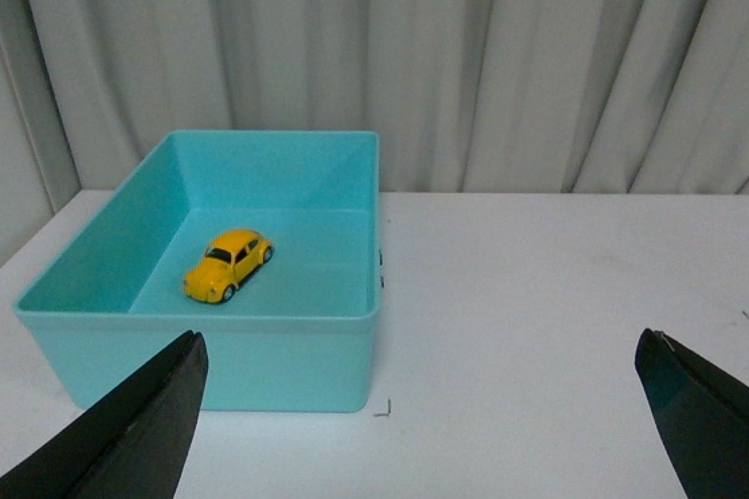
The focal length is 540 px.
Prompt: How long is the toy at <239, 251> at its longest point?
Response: 87 mm

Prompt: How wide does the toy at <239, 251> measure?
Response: 46 mm

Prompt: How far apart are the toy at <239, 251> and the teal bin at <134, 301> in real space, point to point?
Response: 109 mm

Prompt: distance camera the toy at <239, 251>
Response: 498 mm

